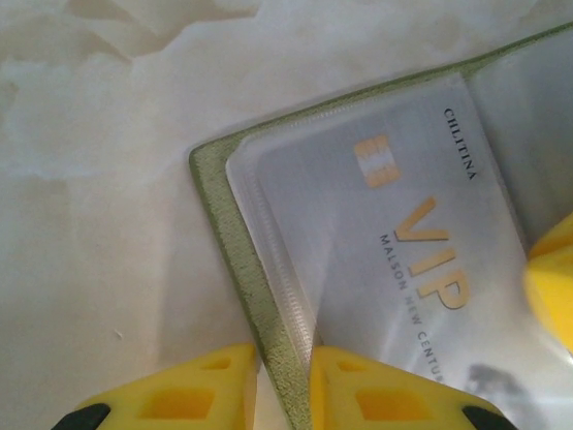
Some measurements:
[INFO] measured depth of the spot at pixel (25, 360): 8.8 cm.
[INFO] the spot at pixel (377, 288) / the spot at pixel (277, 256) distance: 2.4 cm.
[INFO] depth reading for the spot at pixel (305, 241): 9.3 cm.
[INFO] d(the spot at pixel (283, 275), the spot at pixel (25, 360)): 6.0 cm.
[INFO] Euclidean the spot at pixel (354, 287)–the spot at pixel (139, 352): 5.1 cm.
